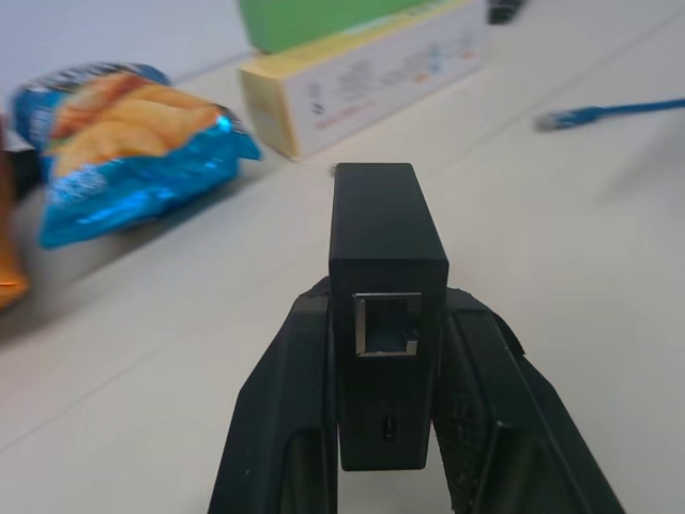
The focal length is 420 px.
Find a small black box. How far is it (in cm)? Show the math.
Position in the image: (389, 265)
Edge pixels: (332, 316), (442, 316)
Size in the image = 442 - 332 = 110 px
Actual size ≈ 1.9 cm
Depth = focal length × actual size / size in the image = 420 × 1.9 / 110 = 7.3 cm
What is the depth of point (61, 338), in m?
0.223
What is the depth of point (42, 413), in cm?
18.8
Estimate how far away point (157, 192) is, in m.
0.263
